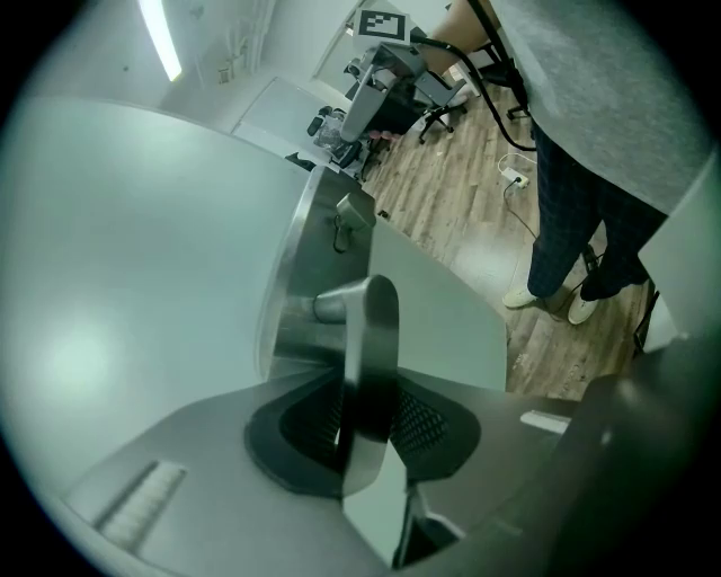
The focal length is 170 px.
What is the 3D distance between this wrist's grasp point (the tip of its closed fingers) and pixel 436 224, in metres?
1.346

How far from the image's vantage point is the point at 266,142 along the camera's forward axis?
2079 millimetres

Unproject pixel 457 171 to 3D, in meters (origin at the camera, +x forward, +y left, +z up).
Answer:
(1.136, -0.795, 0.927)

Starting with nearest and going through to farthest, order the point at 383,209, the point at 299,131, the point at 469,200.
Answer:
the point at 469,200, the point at 383,209, the point at 299,131

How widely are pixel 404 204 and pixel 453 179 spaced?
0.518m

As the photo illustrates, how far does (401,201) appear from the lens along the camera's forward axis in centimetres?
161.6

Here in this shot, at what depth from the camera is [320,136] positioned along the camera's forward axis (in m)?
2.154

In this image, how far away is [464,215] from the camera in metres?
1.031

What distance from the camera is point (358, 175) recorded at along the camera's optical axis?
2509mm

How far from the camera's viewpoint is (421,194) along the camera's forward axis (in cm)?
140.8

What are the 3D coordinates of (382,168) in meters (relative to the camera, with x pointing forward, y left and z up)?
(2.129, -0.301, 1.649)

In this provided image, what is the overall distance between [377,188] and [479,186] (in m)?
1.379

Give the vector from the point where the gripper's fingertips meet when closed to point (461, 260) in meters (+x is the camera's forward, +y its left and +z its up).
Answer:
(0.882, -0.633, 0.204)

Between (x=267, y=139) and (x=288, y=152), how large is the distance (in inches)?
17.27

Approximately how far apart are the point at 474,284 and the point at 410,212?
36.08 inches

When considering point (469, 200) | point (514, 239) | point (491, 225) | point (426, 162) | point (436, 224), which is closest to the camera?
point (514, 239)

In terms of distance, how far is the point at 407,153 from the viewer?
1.763m

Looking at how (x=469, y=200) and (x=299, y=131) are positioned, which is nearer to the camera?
(x=469, y=200)

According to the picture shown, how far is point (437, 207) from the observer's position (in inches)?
48.59

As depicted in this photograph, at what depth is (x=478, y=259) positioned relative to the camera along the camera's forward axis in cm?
90.3

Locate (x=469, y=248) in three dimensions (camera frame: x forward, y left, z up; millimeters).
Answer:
(963, -687, 229)

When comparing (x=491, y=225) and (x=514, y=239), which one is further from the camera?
(x=491, y=225)

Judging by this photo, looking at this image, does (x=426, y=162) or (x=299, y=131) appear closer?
(x=426, y=162)

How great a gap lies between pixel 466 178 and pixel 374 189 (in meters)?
1.336

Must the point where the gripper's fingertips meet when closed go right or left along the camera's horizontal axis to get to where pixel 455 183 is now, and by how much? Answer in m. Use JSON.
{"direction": "right", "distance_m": 0.748}

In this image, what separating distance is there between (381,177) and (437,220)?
4.413 feet
